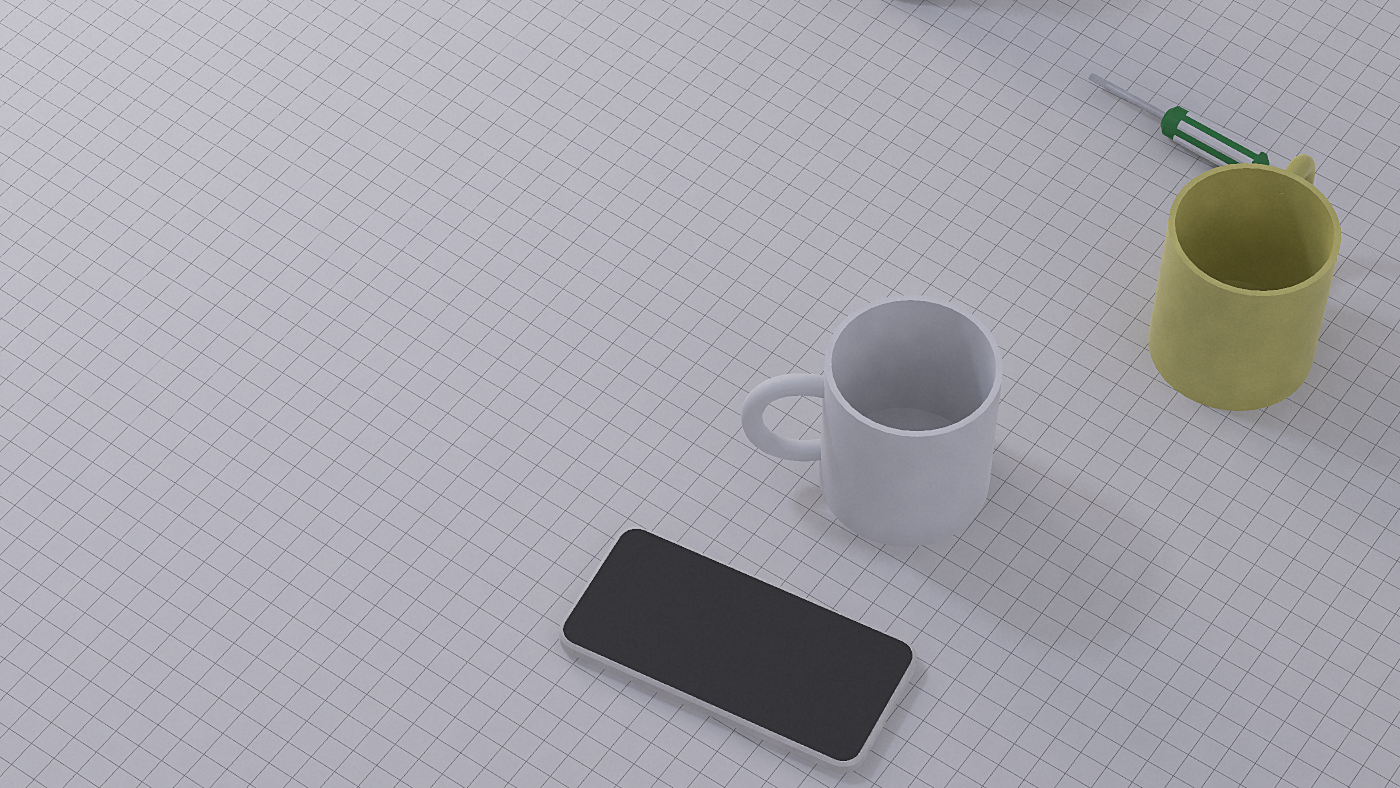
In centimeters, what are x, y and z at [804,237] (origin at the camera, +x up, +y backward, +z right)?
(7.6, -169.4, 5.1)

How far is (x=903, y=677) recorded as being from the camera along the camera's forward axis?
5.031 feet

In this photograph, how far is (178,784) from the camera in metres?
1.51

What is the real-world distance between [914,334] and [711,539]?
132 millimetres

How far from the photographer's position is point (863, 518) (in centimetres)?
157.7

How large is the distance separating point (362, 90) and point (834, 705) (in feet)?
1.42

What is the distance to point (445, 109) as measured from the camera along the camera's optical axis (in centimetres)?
174.3

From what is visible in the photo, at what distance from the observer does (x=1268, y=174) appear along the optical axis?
5.280 ft

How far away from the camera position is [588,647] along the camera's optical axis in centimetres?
154.2

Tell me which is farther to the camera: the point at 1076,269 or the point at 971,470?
the point at 1076,269

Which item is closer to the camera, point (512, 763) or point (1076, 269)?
point (512, 763)

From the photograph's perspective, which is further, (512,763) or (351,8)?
(351,8)

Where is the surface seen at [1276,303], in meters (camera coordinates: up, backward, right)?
(0.041, -1.568, 0.260)

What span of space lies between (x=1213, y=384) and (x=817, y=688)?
0.812 feet

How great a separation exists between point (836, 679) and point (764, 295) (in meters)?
0.23

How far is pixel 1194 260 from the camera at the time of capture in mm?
1655

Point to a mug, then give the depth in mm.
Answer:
(900, 388), 1615 mm

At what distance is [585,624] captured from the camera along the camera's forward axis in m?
1.55
